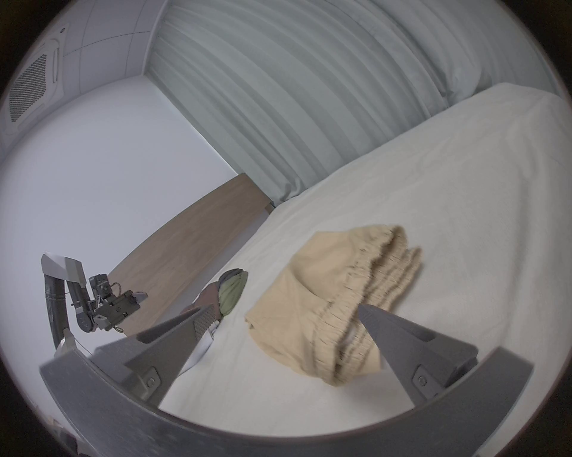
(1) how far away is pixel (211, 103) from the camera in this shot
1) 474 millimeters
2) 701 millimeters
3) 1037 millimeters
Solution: 3
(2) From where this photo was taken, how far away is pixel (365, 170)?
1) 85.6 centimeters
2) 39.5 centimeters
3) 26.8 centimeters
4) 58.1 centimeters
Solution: 4
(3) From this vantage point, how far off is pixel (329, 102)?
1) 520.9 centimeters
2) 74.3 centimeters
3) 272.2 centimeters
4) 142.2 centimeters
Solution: 2
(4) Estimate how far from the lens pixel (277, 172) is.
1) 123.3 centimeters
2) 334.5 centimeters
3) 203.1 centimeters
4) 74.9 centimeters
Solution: 1
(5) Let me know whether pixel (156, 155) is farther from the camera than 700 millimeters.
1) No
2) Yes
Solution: 2
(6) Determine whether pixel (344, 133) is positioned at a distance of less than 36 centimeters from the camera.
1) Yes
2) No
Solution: 2
